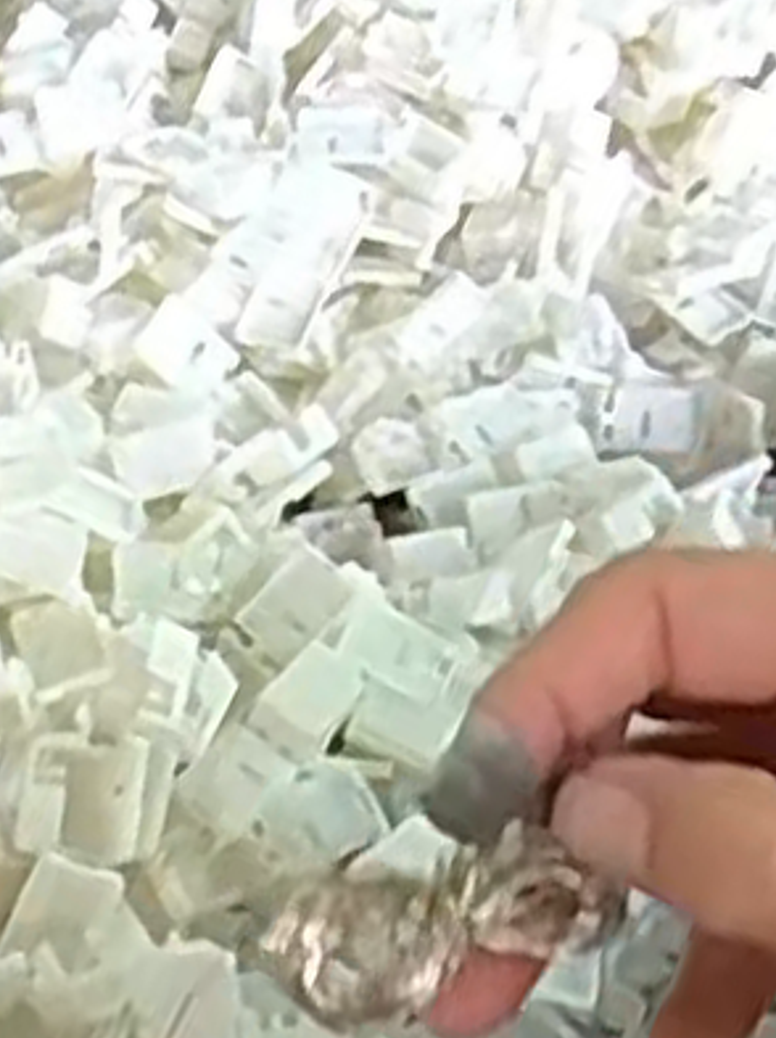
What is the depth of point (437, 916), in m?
0.24
